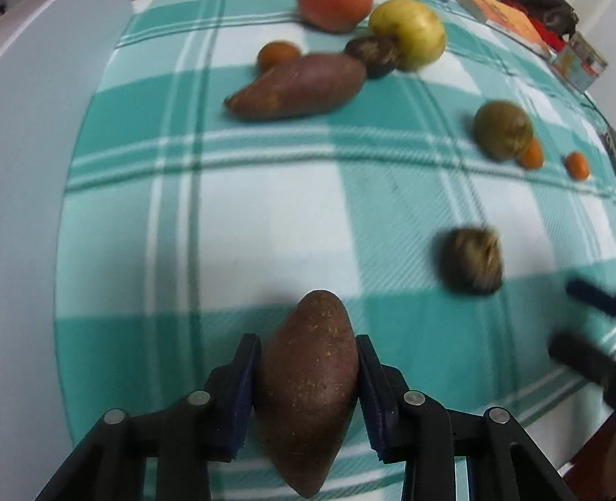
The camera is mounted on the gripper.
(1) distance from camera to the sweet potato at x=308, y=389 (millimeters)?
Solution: ~84 mm.
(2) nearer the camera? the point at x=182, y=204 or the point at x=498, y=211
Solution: The point at x=182, y=204.
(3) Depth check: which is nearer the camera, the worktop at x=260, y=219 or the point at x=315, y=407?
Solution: The point at x=315, y=407.
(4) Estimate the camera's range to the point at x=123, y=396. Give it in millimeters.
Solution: ~106 mm.
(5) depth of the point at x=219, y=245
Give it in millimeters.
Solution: ~137 mm.
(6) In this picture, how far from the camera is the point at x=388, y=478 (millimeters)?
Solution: ~107 mm.
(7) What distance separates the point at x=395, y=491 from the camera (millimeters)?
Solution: ~105 mm.
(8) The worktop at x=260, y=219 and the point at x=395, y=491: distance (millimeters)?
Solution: ~158 mm.
